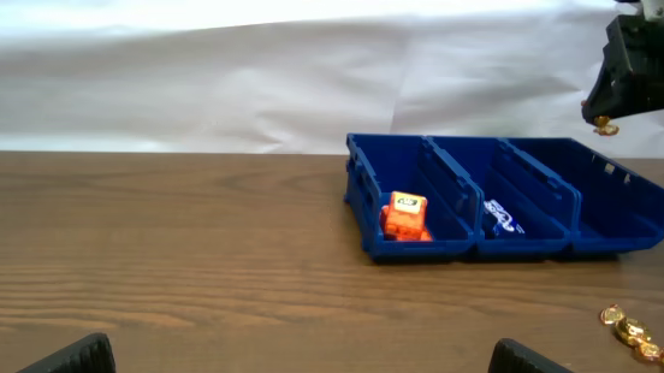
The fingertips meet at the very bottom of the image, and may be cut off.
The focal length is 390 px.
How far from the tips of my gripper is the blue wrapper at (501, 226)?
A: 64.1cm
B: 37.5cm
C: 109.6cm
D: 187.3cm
B
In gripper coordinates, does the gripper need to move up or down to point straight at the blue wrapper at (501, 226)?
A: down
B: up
A
